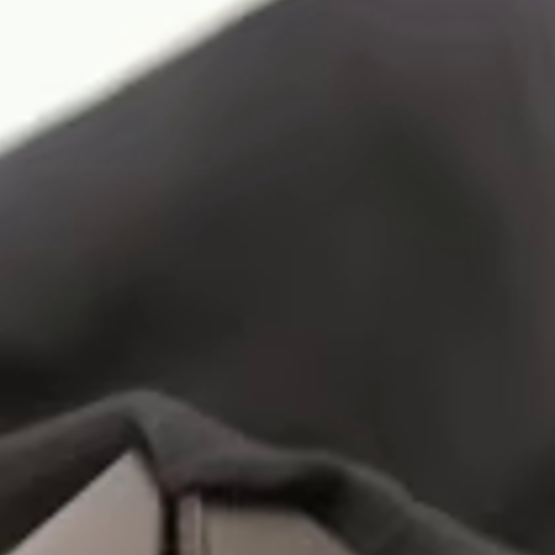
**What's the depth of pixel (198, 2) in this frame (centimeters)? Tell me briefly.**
Around 34 cm.

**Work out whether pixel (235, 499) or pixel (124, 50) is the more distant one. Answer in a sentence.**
I think pixel (124, 50).

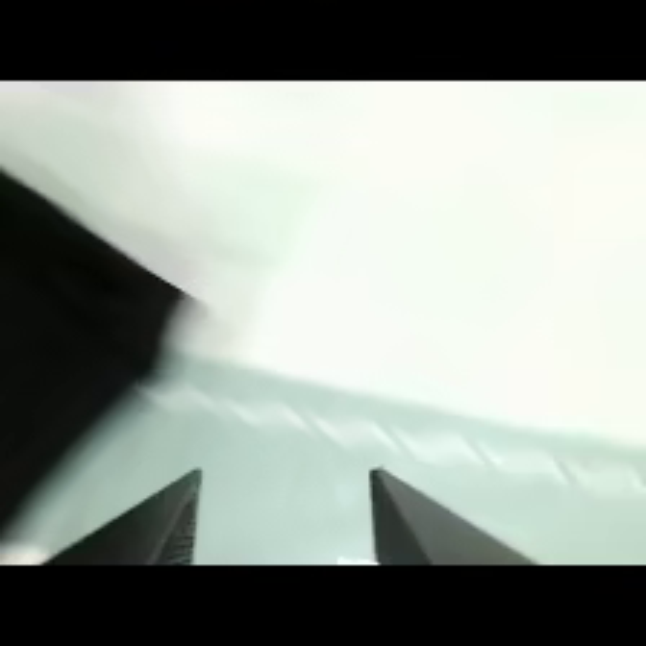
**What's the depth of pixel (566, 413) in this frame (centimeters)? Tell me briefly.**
Around 27 cm.

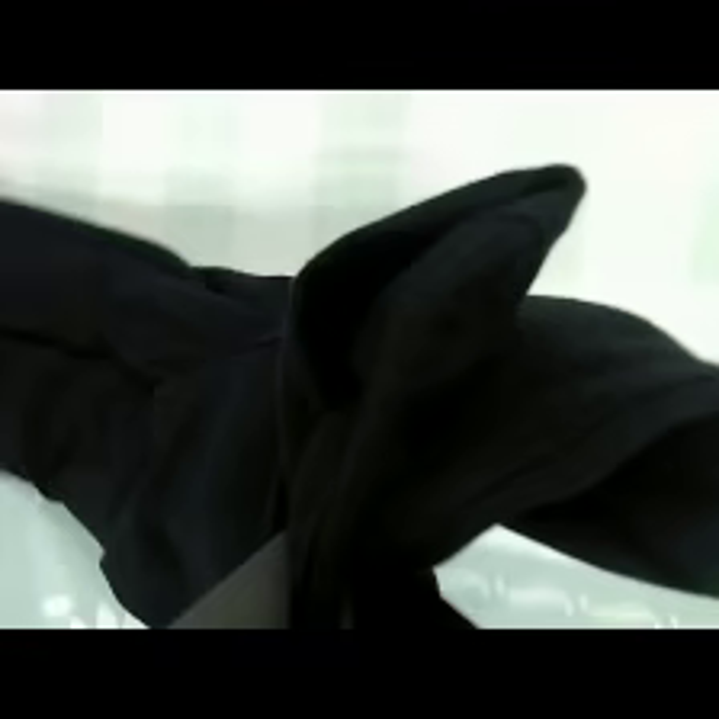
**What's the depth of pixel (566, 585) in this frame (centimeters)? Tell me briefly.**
Around 32 cm.

